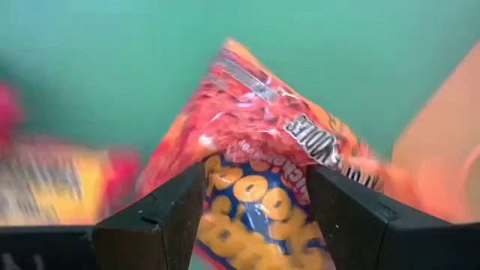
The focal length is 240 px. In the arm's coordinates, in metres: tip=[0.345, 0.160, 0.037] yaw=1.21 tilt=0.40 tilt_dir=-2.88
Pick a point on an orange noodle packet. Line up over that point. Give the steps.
Orange noodle packet: pixel (262, 142)
Going straight down, the gripper lands at: (262, 176)
Gap right in the picture ≈ 0.001 m
Gap up in the picture ≈ 0.015 m
Picture right, in the arm's axes = (cos(yaw), sin(yaw)) = (cos(1.21), sin(1.21)) = (0.353, 0.936)
Picture up, in the arm's axes = (-sin(yaw), cos(yaw)) = (-0.936, 0.353)
Move = gap right × picture right + gap up × picture up = 0.001 × (0.353, 0.936) + 0.015 × (-0.936, 0.353) = (-0.014, 0.006) m
New position = tip + move = (0.345, 0.160) + (-0.014, 0.006) = (0.331, 0.166) m
Distance to move = √((-0.014)² + 0.006²) = 0.015 m
Lined up before the move (within 0.02 m)? 0.015 < 0.02, so yes
